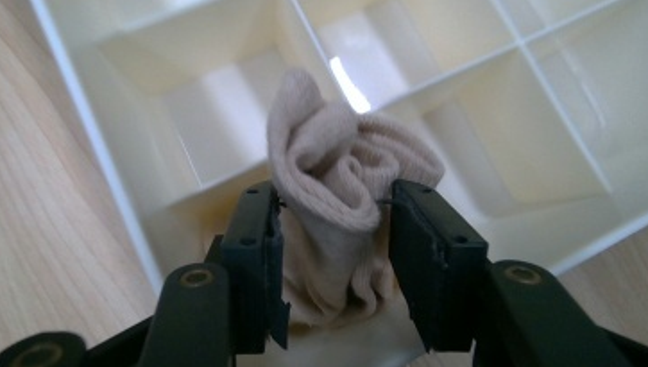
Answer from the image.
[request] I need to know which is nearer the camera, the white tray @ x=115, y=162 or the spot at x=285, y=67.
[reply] The white tray @ x=115, y=162 is the nearer one.
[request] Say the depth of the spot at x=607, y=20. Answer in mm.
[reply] 161 mm or so.
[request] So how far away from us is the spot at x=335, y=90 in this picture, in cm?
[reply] 13.0 cm or so.
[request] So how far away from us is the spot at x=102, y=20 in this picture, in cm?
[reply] About 14.7 cm from the camera.
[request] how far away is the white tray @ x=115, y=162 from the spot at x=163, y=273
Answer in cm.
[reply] 2.7 cm
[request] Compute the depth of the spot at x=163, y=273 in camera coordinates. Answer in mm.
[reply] It's 83 mm away.
